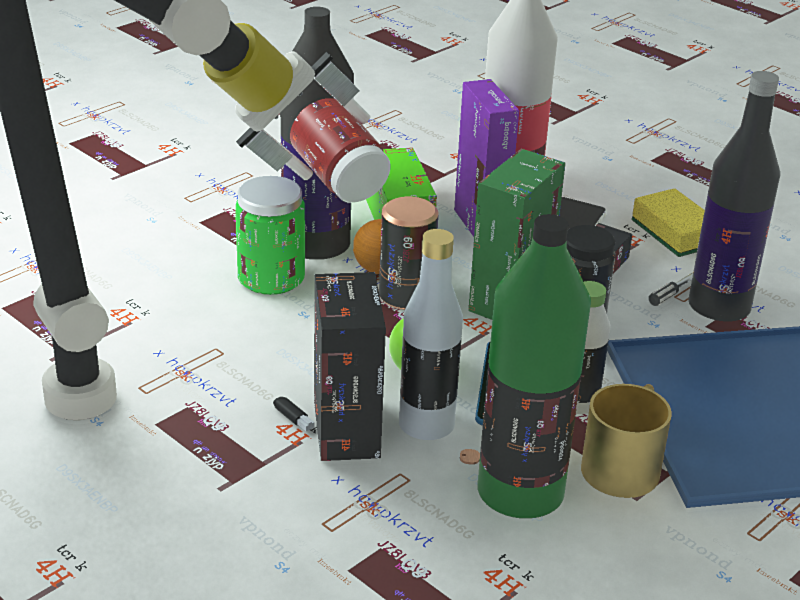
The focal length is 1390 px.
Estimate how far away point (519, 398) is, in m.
1.287
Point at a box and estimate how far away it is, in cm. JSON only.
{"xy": [482, 142], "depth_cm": 172.1}
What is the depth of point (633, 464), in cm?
137.2
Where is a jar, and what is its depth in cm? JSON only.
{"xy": [340, 150], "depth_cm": 146.2}
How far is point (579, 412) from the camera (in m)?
1.505
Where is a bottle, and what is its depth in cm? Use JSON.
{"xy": [533, 377], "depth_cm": 127.0}
